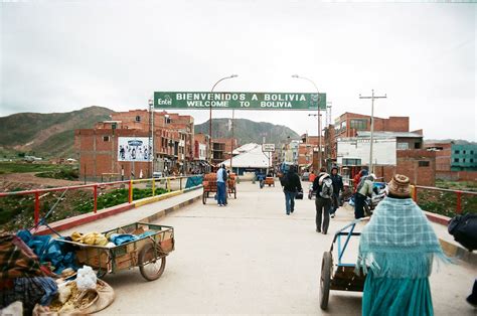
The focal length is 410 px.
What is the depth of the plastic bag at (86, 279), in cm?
460.5
